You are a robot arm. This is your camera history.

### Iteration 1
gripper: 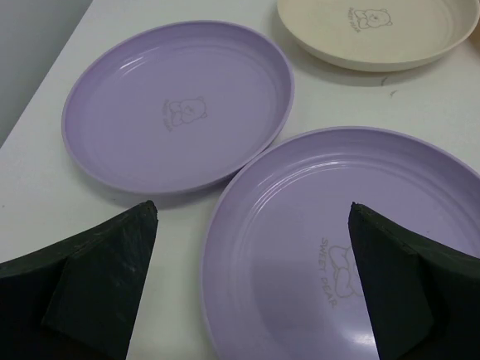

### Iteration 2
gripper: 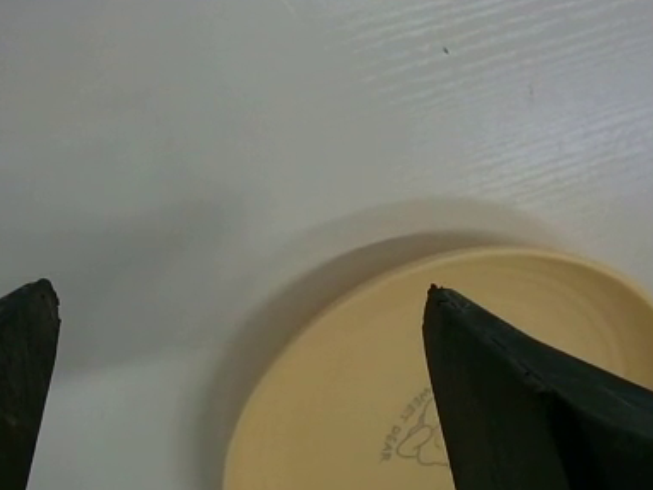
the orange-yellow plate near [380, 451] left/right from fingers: 5.3 centimeters right
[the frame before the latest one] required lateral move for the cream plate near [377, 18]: right
